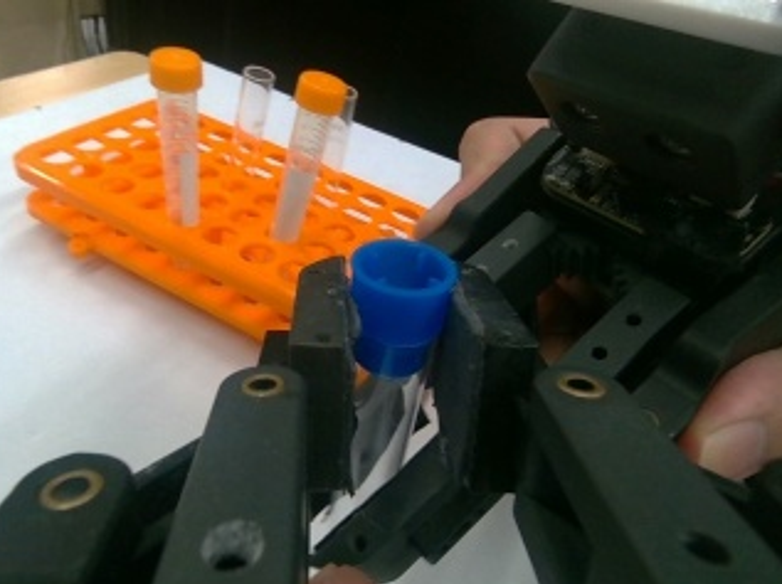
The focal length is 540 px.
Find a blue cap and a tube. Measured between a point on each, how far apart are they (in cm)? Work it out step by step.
Blue cap: pixel (403, 272), depth ≈ 10.9 cm
Tube: pixel (173, 62), depth ≈ 21.5 cm
Gap in the image plane ≈ 11.9 cm
Depth gap = 21.5 - 10.9 = 10.6 cm
Straight-line distance = √(gap in the image plane² + depth gap²) = √(11.9² + 10.6²) = 15.9 cm
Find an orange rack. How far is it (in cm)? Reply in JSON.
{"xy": [92, 166], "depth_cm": 29.7}
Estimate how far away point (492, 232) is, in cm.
14.1
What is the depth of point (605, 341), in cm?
10.9
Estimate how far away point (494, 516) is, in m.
0.233
